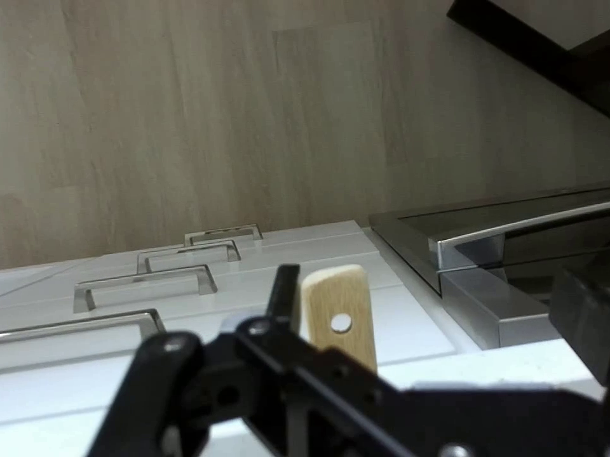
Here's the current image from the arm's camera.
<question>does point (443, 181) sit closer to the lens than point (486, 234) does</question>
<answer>no</answer>
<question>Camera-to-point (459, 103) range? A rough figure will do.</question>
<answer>1.10 m</answer>
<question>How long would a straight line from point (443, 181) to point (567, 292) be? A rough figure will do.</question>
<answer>1.02 m</answer>
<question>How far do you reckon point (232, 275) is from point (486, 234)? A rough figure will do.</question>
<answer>0.32 m</answer>
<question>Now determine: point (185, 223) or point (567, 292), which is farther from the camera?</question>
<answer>point (185, 223)</answer>
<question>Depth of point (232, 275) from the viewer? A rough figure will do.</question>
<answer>0.59 m</answer>
